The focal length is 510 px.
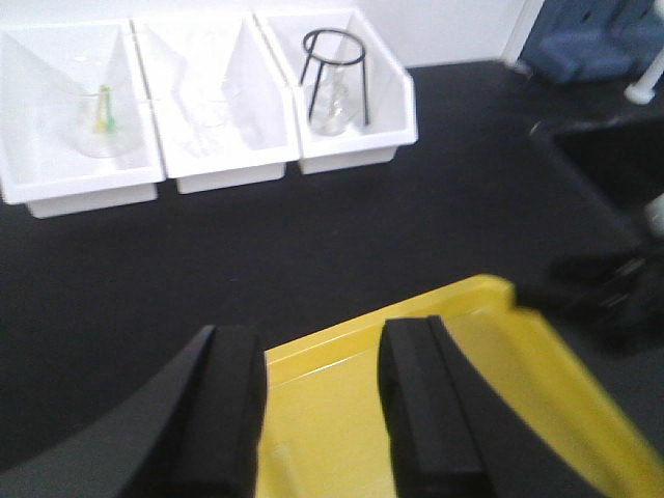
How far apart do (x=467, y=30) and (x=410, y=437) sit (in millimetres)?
865

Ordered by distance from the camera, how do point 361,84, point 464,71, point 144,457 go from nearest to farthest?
point 144,457, point 361,84, point 464,71

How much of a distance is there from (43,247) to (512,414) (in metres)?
0.56

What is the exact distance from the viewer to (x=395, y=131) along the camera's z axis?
634mm

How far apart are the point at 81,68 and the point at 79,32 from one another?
0.04 metres

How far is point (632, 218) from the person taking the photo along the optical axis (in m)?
0.69

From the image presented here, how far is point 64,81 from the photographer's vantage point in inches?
25.05

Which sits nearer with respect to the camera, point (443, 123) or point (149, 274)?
point (149, 274)

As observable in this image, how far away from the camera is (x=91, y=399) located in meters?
0.45

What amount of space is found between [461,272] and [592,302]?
23.3 cm

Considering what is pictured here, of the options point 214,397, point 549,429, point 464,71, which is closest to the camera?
point 214,397

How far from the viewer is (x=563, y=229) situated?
654 mm

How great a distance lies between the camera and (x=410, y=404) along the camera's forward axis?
0.09 m

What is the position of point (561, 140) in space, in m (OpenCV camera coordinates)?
(0.361, -0.128, 0.777)

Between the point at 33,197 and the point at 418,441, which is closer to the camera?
the point at 418,441

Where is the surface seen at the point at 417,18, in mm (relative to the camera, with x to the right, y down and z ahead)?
(146, -318, 789)

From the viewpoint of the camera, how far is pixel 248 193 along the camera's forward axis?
0.63 metres

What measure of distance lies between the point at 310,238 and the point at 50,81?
0.38 m

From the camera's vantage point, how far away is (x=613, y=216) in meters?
0.68

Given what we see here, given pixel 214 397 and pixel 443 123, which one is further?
pixel 443 123

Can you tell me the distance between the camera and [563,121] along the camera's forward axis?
31.65 inches

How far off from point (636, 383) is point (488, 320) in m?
0.16

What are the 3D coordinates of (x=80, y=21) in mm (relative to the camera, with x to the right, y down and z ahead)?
(-290, -246, 620)
